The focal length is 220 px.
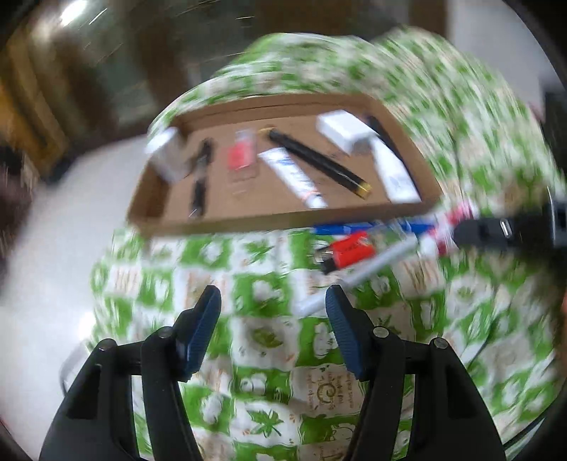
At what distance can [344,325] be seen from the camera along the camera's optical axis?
82mm

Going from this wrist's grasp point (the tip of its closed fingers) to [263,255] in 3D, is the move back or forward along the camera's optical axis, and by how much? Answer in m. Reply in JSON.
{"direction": "forward", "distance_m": 0.046}

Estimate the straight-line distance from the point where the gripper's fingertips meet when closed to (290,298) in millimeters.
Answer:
32

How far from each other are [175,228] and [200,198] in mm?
49

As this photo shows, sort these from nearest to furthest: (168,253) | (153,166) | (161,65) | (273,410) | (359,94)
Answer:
(273,410), (168,253), (153,166), (359,94), (161,65)

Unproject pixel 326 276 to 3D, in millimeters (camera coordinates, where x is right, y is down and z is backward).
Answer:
(42, 34, -164)

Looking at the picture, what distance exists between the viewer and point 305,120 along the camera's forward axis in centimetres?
27.4

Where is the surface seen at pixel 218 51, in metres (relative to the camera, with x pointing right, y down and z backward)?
(-0.292, -0.967, -0.836)

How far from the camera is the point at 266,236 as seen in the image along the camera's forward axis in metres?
0.185

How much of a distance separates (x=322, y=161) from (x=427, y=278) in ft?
0.488

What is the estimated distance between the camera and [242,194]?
0.210 metres

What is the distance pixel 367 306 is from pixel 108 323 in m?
0.222

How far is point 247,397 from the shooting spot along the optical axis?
11.7 cm

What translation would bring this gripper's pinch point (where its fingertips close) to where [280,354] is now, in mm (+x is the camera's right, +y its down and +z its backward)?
(5, 49, -4)

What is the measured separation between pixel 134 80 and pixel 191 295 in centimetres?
154.9

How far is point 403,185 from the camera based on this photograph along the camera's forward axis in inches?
6.68

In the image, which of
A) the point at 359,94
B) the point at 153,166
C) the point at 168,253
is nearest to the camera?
the point at 168,253

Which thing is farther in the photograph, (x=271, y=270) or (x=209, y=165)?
(x=209, y=165)

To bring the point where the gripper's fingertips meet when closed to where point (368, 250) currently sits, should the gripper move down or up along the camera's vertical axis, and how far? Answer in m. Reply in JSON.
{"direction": "up", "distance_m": 0.021}

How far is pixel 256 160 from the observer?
0.771 ft

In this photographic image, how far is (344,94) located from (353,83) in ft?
0.136

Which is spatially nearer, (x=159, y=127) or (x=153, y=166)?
(x=153, y=166)

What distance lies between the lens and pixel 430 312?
0.133m

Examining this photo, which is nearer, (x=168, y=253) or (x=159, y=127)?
(x=168, y=253)

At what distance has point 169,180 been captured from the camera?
0.230m

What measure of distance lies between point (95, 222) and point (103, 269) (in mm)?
1114

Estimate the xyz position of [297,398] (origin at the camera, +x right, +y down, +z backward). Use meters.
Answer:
(0.017, 0.110, -0.115)
